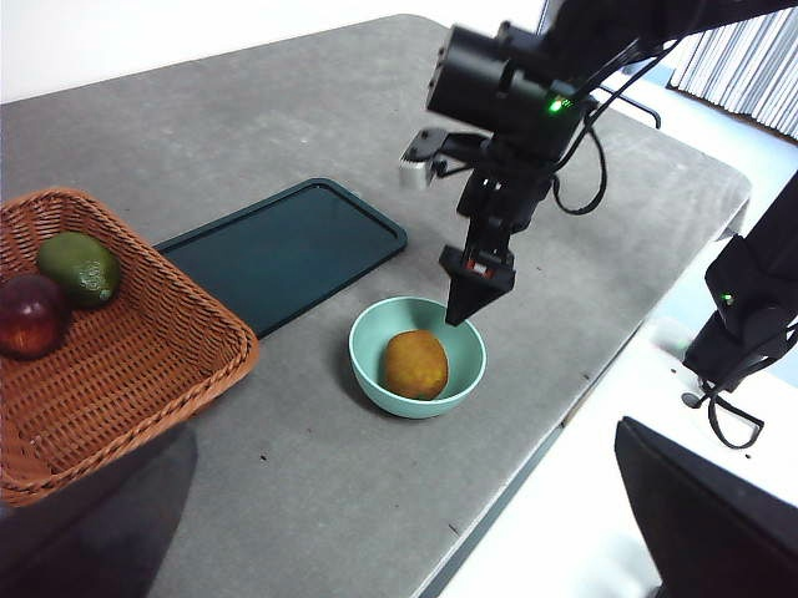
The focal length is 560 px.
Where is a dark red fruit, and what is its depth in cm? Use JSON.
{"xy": [29, 313], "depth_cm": 43.8}
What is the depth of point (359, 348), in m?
0.509
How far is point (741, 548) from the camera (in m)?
0.082
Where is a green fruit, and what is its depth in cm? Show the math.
Pixel: (76, 268)
Opposite edges: (52, 237), (111, 298)
Span in pixels = sqrt((111 - 52)^2 + (298 - 237)^2) = 85 px
Actual span ≈ 7.4 cm
Depth = focal length * actual span / span in pixels = 560 * 7.4 / 85 = 48.8 cm
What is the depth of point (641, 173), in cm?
89.6
